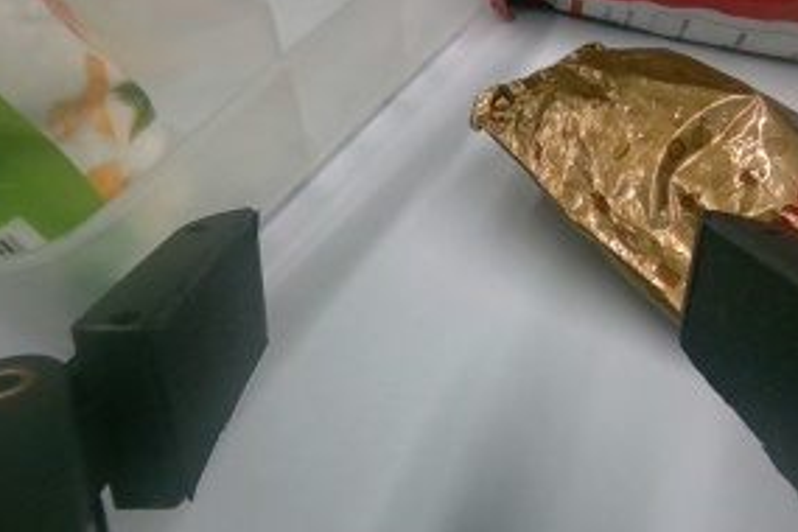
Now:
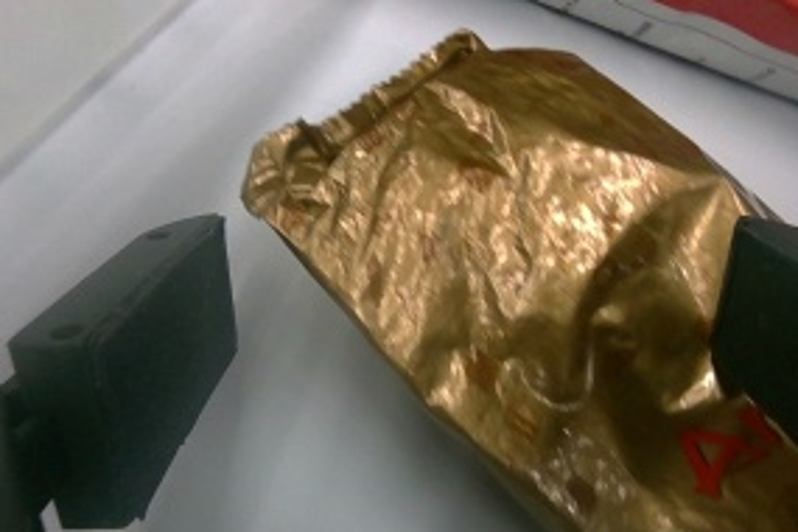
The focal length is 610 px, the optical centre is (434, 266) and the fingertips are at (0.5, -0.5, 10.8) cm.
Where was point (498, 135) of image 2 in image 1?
[607, 83]
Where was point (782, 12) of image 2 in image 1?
out of view
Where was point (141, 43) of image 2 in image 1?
[409, 81]
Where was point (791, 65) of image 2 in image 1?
out of view
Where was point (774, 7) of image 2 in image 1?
out of view
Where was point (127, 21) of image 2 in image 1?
[406, 66]
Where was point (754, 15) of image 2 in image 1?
out of view
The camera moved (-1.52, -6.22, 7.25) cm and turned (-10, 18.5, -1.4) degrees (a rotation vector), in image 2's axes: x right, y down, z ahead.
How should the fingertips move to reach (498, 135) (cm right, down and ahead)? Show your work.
Same point in image 1: (607, 83)
Lens distortion: small
Corrected for the turn = (607, 83) rotated by (10, -18.5, 1.4) degrees = (416, -29)
Shift in y = -29 - 135 = -164 px
Pixels from centre = -29 - 266 = -295 px
Depth = (focal length × move down - pixels from centre × move ahead) / shift = (610 × (-6.22) - (-295) × 7.25) / (-164) = (-3794.2 - (-2138.75)) / (-164) = -1655.45 / (-164) = 10.1 cm
Right of the camera = (x - centre x) × depth / focal length = (498 - 434) × 10.1 / 610 = 1.1 cm
Down from the camera = (y - centre y) × depth / focal length = (135 - 266) × 10.1 / 610 = -2.2 cm
From the fingertips = (right, down, depth) - fingertips = (1.1, -2.2, 10.1) - (0.5, -0.5, 10.8) = (0.6, -1.7, -0.7) cm
Would closing now pinch that exact spot? no
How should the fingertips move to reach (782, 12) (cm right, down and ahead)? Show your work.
Same point in image 1: out of view, so can't triangulate
Estimated depth ≈ 16.0 cm
Right of the camera = (x - centre x) × depth / focal length = (782 - 434) × 16.0 / 610 = 9.1 cm
Down from the camera = (y - centre y) × depth / focal length = (12 - 266) × 16.0 / 610 = -6.7 cm
From the fingertips = (right, down, depth) - fingertips = (9.1, -6.7, 16.0) - (0.5, -0.5, 10.8) = (8.6, -6.2, 5.2) cm
Would closing now pinch that exact spot? no
